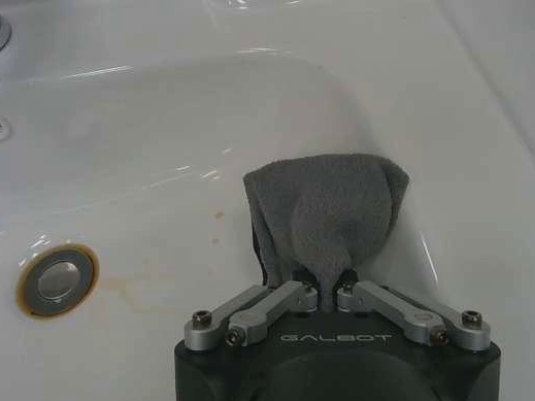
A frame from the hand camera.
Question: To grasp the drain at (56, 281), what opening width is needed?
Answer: approximately 6.8 cm

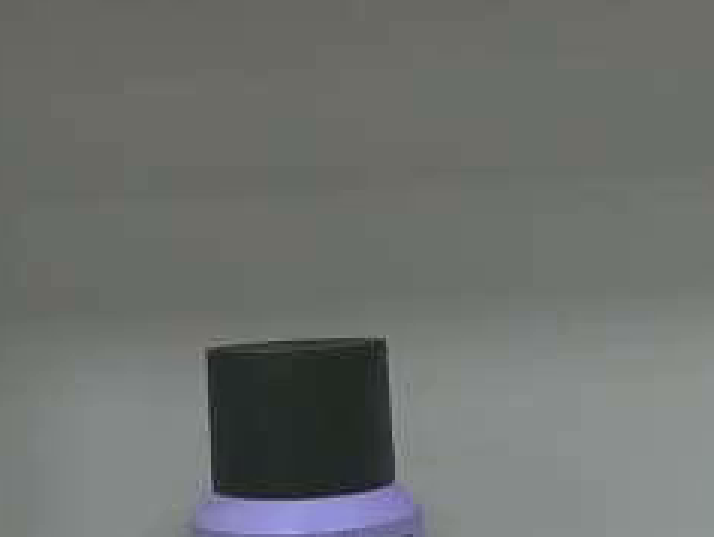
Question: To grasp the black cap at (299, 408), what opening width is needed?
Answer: approximately 3.2 cm

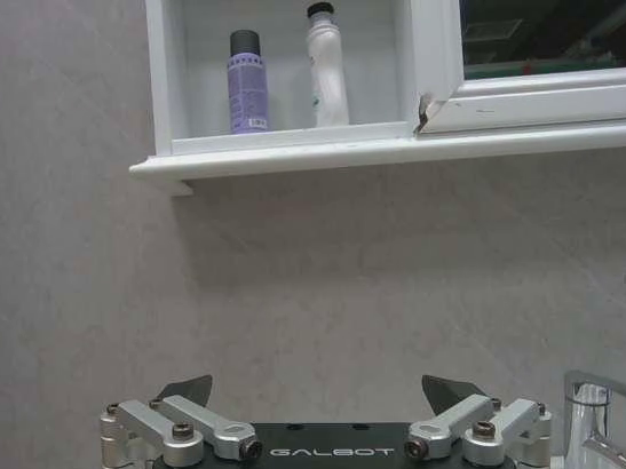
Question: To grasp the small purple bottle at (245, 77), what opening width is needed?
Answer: approximately 4.2 cm

